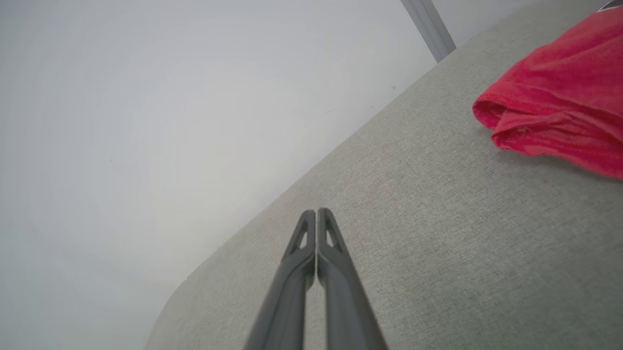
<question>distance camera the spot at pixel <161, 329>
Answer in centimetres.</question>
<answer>Roughly 56.0 centimetres.</answer>
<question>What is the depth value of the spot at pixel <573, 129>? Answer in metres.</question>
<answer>About 0.140 metres from the camera.</answer>
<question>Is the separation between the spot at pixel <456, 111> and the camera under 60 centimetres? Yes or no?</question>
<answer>yes</answer>
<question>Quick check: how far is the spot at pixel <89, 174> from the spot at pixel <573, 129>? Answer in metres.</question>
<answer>0.775 metres</answer>
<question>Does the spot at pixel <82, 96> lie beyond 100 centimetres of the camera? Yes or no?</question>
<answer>no</answer>
